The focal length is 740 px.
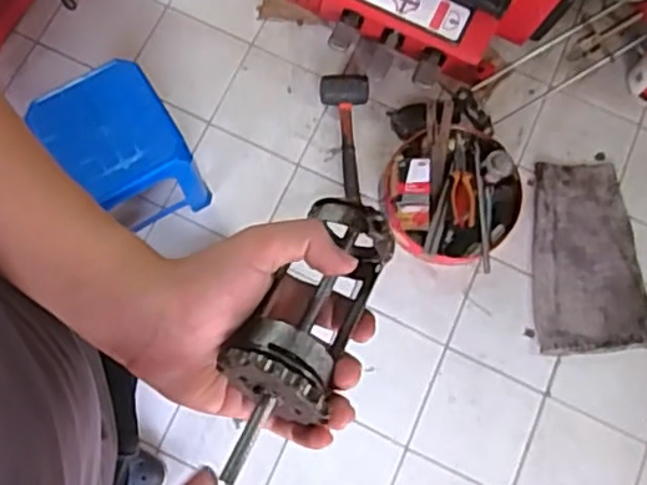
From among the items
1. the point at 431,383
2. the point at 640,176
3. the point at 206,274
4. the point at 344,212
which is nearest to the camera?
the point at 206,274

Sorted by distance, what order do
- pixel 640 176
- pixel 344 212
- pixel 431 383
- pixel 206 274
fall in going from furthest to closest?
pixel 640 176, pixel 431 383, pixel 344 212, pixel 206 274

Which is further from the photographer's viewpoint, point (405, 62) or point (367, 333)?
point (405, 62)

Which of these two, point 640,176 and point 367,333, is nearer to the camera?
point 367,333

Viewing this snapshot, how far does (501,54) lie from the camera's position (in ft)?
4.990

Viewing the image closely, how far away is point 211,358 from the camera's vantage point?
355mm

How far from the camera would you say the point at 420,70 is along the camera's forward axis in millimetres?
1478

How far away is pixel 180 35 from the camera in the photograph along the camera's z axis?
1468mm

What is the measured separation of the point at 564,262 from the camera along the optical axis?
1.462m

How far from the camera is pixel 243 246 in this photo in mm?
343

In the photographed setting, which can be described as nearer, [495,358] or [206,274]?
[206,274]

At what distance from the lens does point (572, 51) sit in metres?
1.558

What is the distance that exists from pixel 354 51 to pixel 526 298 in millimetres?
577

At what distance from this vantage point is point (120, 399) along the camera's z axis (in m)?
0.544

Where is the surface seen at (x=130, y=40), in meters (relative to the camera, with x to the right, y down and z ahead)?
(-0.392, -0.409, 1.446)

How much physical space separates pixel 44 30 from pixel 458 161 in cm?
86.4

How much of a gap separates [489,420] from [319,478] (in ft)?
1.055

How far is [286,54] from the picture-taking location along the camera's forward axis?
4.877 ft

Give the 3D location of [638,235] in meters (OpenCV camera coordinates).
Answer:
(0.607, -0.017, 1.514)

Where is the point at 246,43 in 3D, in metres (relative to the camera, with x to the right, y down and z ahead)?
(-0.159, -0.409, 1.485)

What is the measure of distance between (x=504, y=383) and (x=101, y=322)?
1164mm

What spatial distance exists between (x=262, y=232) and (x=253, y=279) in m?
0.023

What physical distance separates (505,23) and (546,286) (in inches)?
19.95
